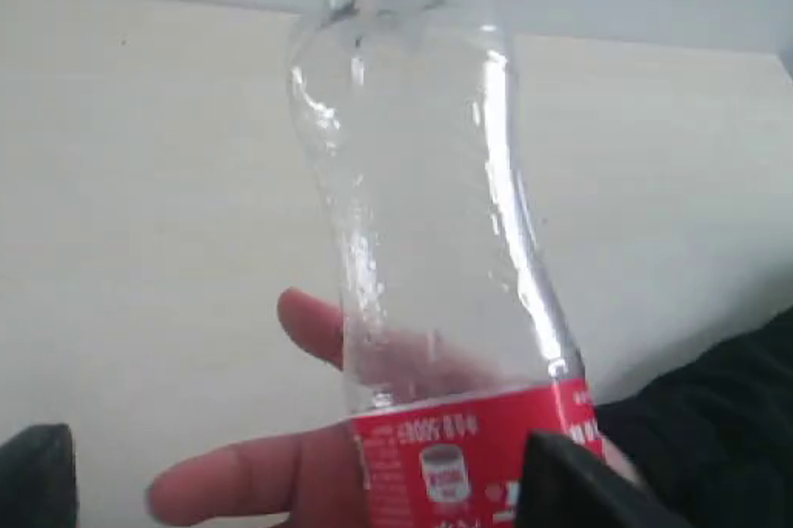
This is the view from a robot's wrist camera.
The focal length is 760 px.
- how far left right up down to get on the bottle
A: 3 centimeters to the right, 0 centimeters up
B: 3 centimeters to the left, 0 centimeters up
- A
- How far should the hand move laterally to line up with the black sleeve?
A: 16 centimeters to the left
B: 16 centimeters to the right
- B
- What's the camera depth reading for the bottle?
A: 33 centimeters
B: 16 centimeters
C: 138 centimeters
D: 67 centimeters
- B
- Tell me whether the jaws would still fall short of the black sleeve once pushed 10 centimeters along their axis.
A: Yes
B: No
- A
